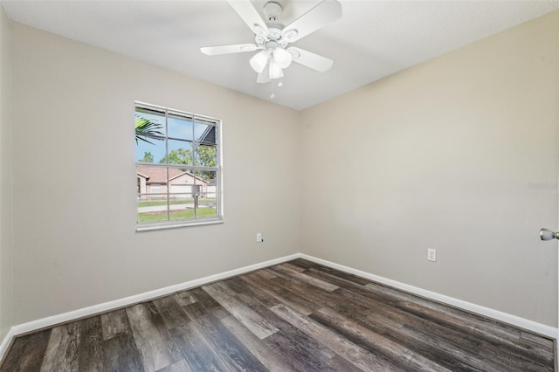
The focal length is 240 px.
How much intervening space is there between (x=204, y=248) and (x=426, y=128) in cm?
283

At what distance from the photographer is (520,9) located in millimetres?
1786

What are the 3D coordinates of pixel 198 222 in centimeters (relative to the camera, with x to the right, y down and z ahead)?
(-98, 44, 290)

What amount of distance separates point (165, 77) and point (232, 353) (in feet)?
8.88

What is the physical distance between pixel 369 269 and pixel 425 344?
125 centimetres

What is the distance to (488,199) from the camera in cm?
214

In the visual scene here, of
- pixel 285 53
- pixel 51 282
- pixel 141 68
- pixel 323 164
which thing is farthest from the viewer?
pixel 323 164

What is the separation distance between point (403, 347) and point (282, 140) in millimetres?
2885

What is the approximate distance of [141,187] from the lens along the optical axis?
2.55 meters

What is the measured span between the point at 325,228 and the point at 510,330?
209 centimetres

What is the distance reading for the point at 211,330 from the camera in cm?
194

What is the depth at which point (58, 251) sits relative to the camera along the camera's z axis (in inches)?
80.7

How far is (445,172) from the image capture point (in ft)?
7.82

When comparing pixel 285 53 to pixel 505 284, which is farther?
pixel 505 284

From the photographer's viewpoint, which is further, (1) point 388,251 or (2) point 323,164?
(2) point 323,164

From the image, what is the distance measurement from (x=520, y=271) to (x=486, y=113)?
1.36m

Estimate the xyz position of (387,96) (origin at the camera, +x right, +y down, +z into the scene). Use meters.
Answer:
(1.27, -1.06, 2.83)

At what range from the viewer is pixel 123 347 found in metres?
1.74

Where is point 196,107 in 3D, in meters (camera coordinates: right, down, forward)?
(-0.98, -0.93, 2.85)

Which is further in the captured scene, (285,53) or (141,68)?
(141,68)

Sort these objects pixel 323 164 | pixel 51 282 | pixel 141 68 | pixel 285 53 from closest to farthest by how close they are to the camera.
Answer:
1. pixel 285 53
2. pixel 51 282
3. pixel 141 68
4. pixel 323 164

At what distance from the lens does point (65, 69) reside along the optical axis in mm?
2096

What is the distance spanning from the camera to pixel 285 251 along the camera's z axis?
3.77 m
